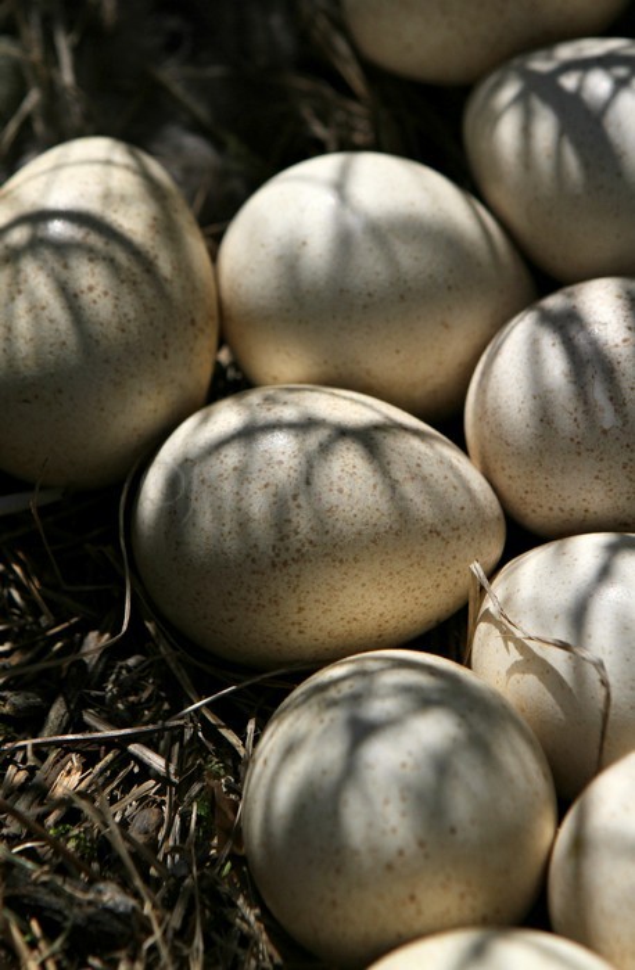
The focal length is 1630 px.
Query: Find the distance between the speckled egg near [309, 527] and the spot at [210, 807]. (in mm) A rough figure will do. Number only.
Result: 47
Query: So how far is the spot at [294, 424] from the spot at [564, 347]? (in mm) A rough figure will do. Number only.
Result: 47
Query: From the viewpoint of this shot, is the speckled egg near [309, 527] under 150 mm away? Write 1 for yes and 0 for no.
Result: 0
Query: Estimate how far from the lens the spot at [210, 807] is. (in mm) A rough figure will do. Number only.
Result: 259
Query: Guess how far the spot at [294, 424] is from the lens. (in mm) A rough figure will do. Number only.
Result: 270
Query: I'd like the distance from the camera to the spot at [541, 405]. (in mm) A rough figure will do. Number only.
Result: 270
